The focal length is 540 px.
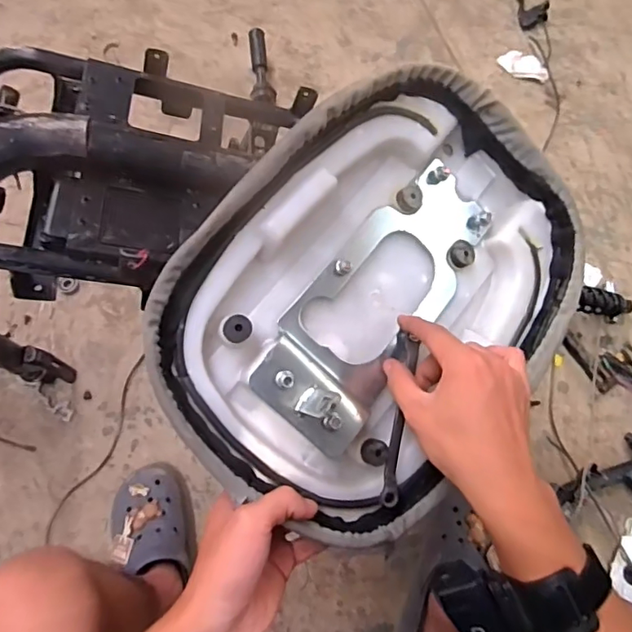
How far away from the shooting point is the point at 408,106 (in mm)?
437

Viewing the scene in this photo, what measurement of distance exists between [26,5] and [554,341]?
142.0 centimetres

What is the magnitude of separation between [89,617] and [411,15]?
54.65 inches

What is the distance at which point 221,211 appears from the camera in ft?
1.194

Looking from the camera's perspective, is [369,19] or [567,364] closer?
[567,364]

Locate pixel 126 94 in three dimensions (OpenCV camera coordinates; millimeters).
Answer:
(-163, -191, 463)

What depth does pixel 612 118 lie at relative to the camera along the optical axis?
1195mm

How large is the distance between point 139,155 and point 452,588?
38.3 centimetres

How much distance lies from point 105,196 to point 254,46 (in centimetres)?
88.3

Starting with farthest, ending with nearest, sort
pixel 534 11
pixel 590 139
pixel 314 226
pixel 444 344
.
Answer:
pixel 534 11 → pixel 590 139 → pixel 314 226 → pixel 444 344

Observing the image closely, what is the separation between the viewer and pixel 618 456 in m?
0.896

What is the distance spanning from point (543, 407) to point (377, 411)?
0.589m

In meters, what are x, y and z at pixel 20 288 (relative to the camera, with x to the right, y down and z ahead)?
(-0.225, -0.021, 0.410)

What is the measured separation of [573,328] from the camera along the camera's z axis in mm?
984

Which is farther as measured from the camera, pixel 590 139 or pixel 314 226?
pixel 590 139

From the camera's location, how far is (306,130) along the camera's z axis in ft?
1.240

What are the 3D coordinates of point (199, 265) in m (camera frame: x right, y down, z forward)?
(-0.081, -0.035, 0.373)

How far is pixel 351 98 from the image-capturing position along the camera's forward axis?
391mm

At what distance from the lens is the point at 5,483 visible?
2.724 feet

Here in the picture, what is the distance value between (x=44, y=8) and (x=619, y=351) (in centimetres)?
144.4

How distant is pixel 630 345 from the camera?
3.188ft

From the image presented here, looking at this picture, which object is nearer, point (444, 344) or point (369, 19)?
point (444, 344)

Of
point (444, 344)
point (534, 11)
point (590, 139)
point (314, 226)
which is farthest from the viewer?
point (534, 11)
